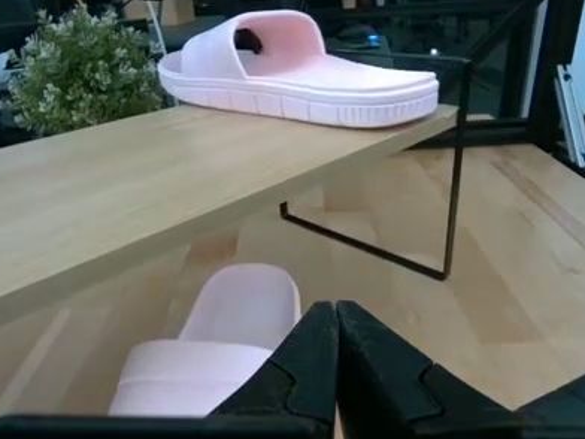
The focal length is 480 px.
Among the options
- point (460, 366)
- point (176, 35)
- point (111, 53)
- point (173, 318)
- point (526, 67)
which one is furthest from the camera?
point (176, 35)

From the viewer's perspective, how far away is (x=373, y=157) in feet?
0.926

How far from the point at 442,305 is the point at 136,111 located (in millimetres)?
405

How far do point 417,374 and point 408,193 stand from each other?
21.17 inches

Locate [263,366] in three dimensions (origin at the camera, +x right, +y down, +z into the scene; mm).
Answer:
(-4, 22, 72)

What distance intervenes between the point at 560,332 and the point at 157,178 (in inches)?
11.87

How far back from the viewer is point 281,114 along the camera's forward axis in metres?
0.341

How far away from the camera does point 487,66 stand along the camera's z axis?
2.455 feet

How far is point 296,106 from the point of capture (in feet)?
1.083

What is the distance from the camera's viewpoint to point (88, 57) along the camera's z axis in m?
0.544

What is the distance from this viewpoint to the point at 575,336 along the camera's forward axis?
13.52 inches

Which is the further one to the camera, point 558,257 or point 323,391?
point 558,257

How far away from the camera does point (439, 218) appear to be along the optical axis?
522 millimetres

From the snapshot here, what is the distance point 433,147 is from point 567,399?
547 mm

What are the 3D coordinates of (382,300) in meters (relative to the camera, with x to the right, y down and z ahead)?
(0.074, 0.067, 0.396)

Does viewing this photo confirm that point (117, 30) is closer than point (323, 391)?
No

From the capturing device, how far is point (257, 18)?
1.157ft

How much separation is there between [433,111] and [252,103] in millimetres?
127

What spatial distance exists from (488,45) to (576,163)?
0.204 metres

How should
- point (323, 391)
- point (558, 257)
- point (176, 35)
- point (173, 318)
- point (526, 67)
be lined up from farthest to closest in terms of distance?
point (176, 35)
point (526, 67)
point (558, 257)
point (173, 318)
point (323, 391)

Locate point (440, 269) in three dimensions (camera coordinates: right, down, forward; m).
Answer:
(0.133, 0.045, 0.433)

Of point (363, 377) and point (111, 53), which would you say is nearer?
point (363, 377)

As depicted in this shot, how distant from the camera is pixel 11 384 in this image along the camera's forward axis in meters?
0.331
